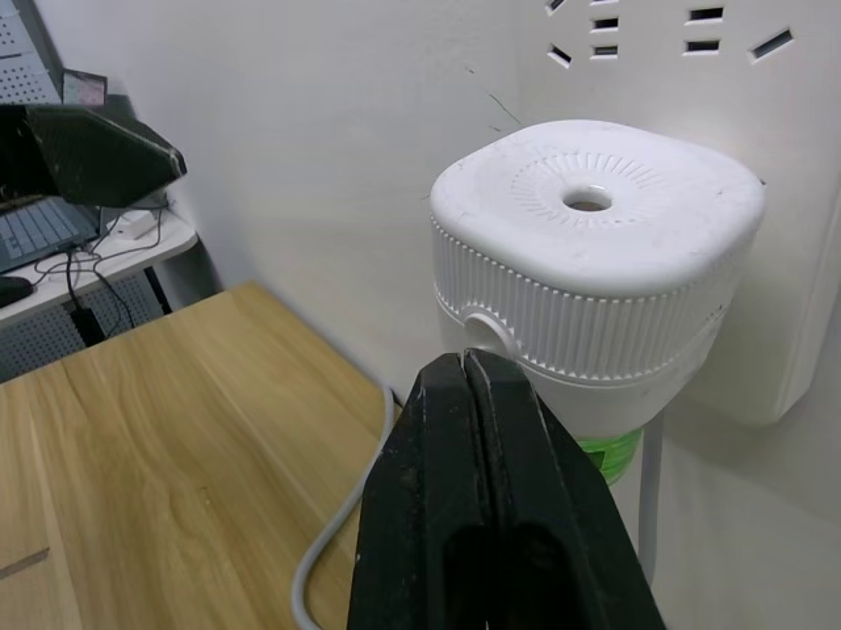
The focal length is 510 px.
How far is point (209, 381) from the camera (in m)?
0.486
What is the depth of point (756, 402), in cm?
13.7
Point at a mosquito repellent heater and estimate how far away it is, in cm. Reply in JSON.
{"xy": [594, 239], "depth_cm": 8.7}
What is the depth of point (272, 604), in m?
0.309
